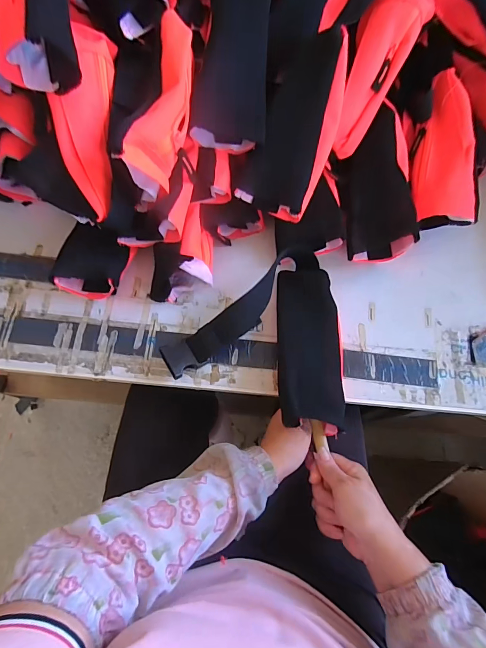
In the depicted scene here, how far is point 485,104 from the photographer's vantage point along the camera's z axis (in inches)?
21.08

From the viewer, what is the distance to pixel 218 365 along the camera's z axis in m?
0.480

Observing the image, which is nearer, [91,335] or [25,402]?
[91,335]

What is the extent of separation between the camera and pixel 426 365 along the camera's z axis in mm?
483

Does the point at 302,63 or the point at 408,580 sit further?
the point at 302,63

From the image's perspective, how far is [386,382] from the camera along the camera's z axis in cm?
47.4

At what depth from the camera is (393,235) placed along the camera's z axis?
51.0cm

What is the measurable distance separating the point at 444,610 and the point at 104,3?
2.578 feet

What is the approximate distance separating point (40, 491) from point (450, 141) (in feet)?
4.378

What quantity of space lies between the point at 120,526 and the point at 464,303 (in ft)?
1.720

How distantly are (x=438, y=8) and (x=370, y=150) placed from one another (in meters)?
0.211

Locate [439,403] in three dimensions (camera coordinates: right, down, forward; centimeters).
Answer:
(26.5, 10.8, 46.5)

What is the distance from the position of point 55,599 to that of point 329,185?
533mm

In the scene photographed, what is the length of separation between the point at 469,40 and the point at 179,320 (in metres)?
0.584

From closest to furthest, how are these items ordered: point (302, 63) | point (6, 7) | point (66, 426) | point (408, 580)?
point (408, 580) → point (6, 7) → point (302, 63) → point (66, 426)

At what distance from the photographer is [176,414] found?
625mm

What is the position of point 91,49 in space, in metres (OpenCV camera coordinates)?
(-0.173, -0.313, 0.420)

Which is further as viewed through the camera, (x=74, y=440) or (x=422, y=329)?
(x=74, y=440)

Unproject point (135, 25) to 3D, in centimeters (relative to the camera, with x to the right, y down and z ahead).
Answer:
(-12.9, -35.7, 44.3)

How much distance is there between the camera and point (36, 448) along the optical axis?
1.100 m

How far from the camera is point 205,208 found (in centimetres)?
50.3

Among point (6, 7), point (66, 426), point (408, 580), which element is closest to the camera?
point (408, 580)

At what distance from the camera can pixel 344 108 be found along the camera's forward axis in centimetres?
47.6
